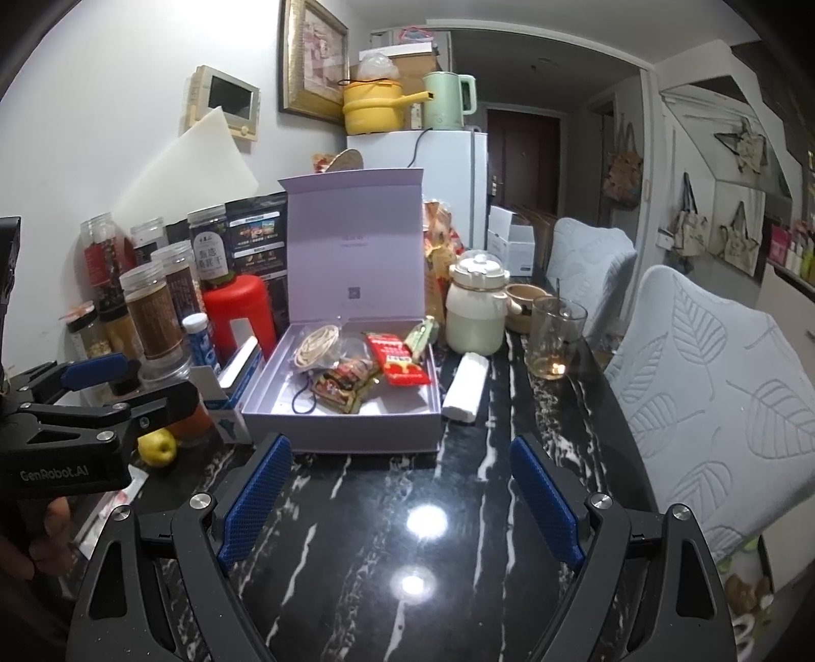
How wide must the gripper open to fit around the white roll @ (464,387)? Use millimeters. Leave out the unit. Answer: 44
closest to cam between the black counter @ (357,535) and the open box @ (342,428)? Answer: black counter
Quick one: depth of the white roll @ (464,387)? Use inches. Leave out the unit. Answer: 16.0
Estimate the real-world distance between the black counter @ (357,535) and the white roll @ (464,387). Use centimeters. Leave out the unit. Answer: 23.2
